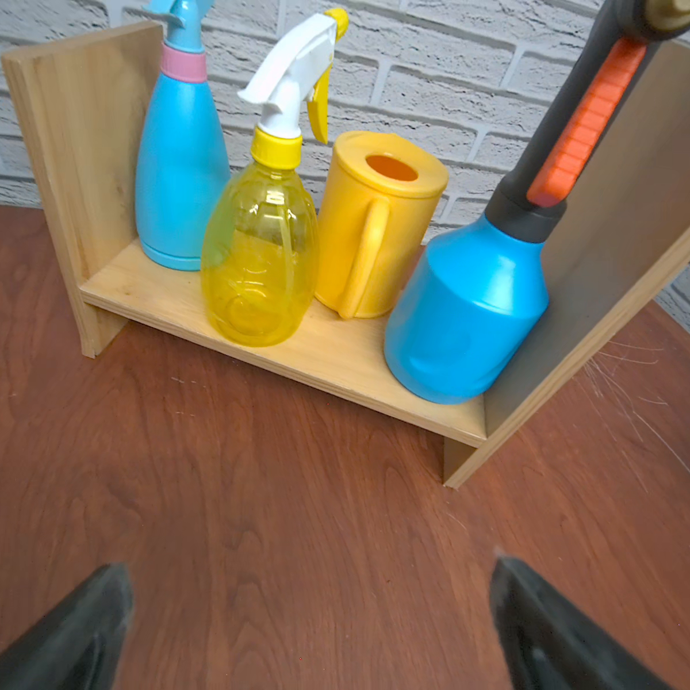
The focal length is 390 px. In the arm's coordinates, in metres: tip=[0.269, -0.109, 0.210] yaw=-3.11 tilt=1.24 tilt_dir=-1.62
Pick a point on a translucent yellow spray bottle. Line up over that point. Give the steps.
Translucent yellow spray bottle: pixel (259, 260)
Going straight down, the gripper lands at: (245, 681)
Offset right in the picture ≈ -0.026 m (as if seen from straight overhead; perspective puts the point's pixel right of the landing spot)
Offset up in the picture ≈ 0.193 m
Picture right, in the arm's axes = (cos(yaw), sin(yaw)) = (cos(-3.11), sin(-3.11)) = (-1.000, -0.032)
Picture up, in the arm's axes = (-sin(yaw), cos(yaw)) = (0.032, -1.000)
Move = offset right × picture right + offset up × picture up = -0.026 × (-1.000, -0.032) + 0.193 × (0.032, -1.000) = (0.032, -0.192) m
Target = tip + move = (0.269, -0.109) + (0.032, -0.192) = (0.301, -0.301) m
Length of the move = √(0.032² + (-0.192)²) = 0.195 m
Lined up before the move (within 0.02 m)? 0.195 ≥ 0.02, so no
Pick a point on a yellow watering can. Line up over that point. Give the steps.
Yellow watering can: pixel (386, 180)
Going straight down, the gripper lands at: (245, 681)
Offset right in the picture ≈ 0.055 m
Offset up in the picture ≈ 0.244 m
Picture right, in the arm's axes = (cos(yaw), sin(yaw)) = (cos(-3.11), sin(-3.11)) = (-1.000, -0.032)
Picture up, in the arm's axes = (-sin(yaw), cos(yaw)) = (0.032, -1.000)
Move = offset right × picture right + offset up × picture up = 0.055 × (-1.000, -0.032) + 0.244 × (0.032, -1.000) = (-0.047, -0.246) m
Target = tip + move = (0.269, -0.109) + (-0.047, -0.246) = (0.222, -0.355) m
Length of the move = √((-0.047)² + (-0.246)²) = 0.250 m
Lined up before the move (within 0.02 m)? 0.250 ≥ 0.02, so no
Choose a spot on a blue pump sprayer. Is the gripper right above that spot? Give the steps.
Blue pump sprayer: pixel (182, 171)
Going straight down, the gripper lands at: (245, 681)
Offset right in the picture ≈ -0.092 m
Offset up in the picture ≈ 0.269 m
Picture right, in the arm's axes = (cos(yaw), sin(yaw)) = (cos(-3.11), sin(-3.11)) = (-1.000, -0.032)
Picture up, in the arm's axes = (-sin(yaw), cos(yaw)) = (0.032, -1.000)
Move = offset right × picture right + offset up × picture up = -0.092 × (-1.000, -0.032) + 0.269 × (0.032, -1.000) = (0.101, -0.266) m
Target = tip + move = (0.269, -0.109) + (0.101, -0.266) = (0.370, -0.375) m
Length of the move = √(0.101² + (-0.266)²) = 0.285 m
Lined up (within 0.02 m)? 0.285 ≥ 0.02, so no
